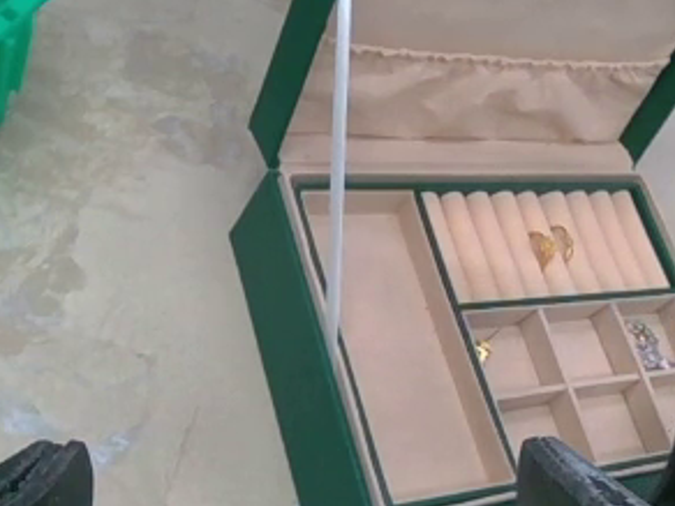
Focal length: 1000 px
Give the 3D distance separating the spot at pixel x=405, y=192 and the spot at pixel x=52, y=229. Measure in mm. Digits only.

166

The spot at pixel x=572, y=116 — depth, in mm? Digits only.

527

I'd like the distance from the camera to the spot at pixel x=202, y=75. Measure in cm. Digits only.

54.2

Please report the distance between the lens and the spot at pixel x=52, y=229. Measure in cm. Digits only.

45.7

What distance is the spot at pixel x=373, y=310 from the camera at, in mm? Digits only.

455

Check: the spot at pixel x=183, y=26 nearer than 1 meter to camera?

yep

